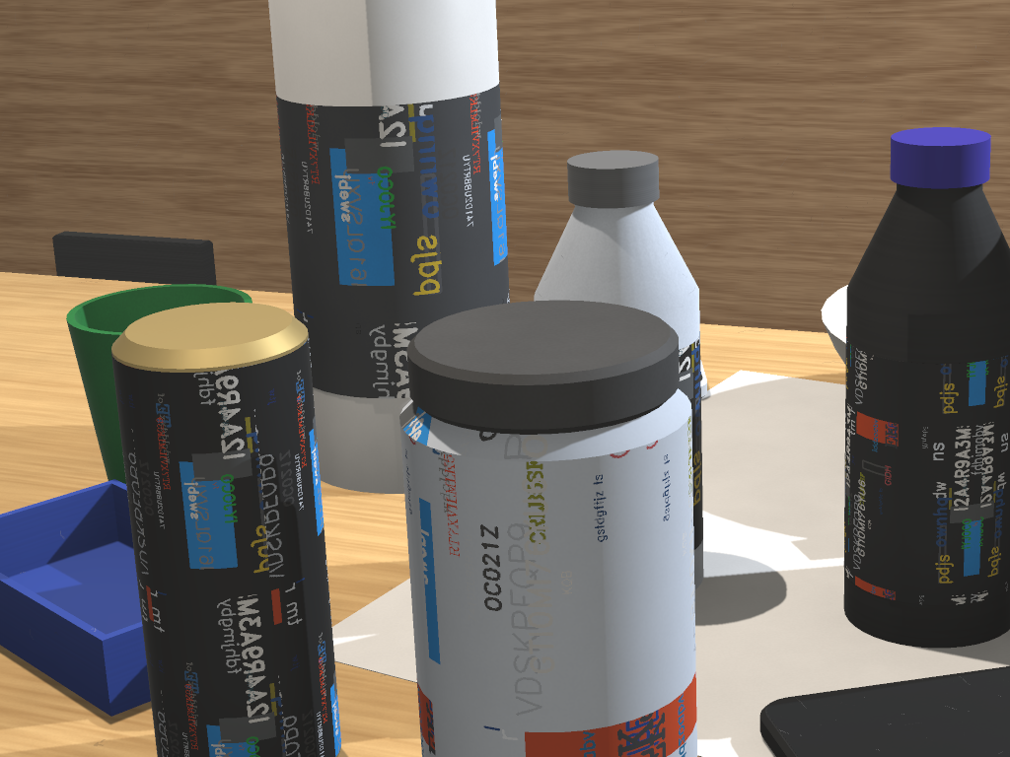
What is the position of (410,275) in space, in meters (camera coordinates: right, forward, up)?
(-0.036, 0.739, 0.039)

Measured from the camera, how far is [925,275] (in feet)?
1.912

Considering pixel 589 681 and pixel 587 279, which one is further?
pixel 587 279

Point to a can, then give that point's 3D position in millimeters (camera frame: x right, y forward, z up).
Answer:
[228,531], at (-74, 512, -41)

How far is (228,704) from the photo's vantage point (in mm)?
528

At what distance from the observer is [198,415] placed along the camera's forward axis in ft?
1.647

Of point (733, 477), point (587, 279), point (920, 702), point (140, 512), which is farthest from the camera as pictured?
point (733, 477)

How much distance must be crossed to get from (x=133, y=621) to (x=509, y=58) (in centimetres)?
263.9

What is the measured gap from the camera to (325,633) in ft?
1.782

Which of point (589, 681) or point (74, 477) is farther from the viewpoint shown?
point (74, 477)

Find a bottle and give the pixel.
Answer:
(930,404)

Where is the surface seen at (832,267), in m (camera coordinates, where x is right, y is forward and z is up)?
(0.531, 3.122, 0.180)

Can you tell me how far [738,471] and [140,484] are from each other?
318 millimetres

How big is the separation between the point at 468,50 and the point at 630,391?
299 mm

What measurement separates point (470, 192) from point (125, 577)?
7.67 inches

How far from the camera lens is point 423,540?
0.480 metres

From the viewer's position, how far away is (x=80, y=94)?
3.549m

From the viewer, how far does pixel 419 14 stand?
711 mm

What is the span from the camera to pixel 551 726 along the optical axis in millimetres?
476
